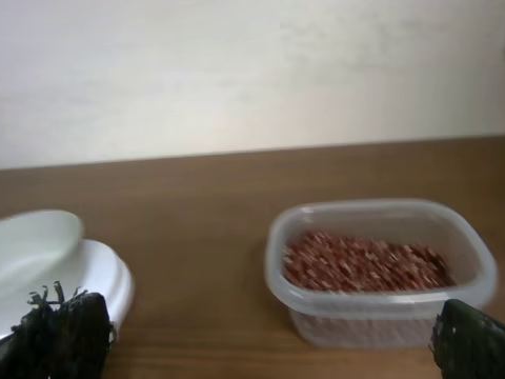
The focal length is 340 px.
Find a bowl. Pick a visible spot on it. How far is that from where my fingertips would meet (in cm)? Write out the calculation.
Where the fingertips would meet: pixel (276, 314), depth ≈ 9.5 cm
Bowl: pixel (350, 320), depth ≈ 23.9 cm
Ahead = object depth − fingertip depth = 23.9 − 9.5 = 14.4 cm
Right of the fingertips ≈ 5.2 cm
Down from the fingertips ≈ 5.8 cm
Total distance = √(ahead² + right² + down²) = √(14.4² + 5.2² + 5.8²) = 16.4 cm
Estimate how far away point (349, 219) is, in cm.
31.0
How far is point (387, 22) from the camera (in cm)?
51.3
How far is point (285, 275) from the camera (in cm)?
25.8
